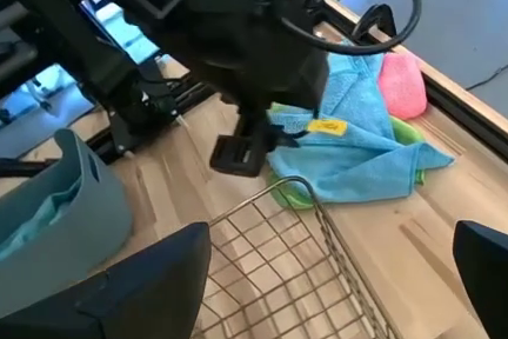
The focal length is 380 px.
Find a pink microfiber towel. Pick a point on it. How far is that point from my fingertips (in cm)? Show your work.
Where the fingertips would meet: at (338, 236), depth ≈ 10.9 cm
Pink microfiber towel: at (400, 79), depth ≈ 49.8 cm
Forward = object depth − fingertip depth = 49.8 − 10.9 = 38.9 cm
Right of the fingertips ≈ 11.9 cm
Down from the fingertips ≈ -13.9 cm
Straight-line distance = √(forward² + right² + down²) = √(38.9² + 11.9² + (-13.9)²) = 43.0 cm
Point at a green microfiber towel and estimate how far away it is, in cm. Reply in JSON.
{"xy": [407, 134], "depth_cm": 47.2}
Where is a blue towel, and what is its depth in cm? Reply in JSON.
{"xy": [358, 166], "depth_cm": 45.2}
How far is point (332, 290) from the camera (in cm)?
41.5
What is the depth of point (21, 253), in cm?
45.0
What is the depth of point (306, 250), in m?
0.45
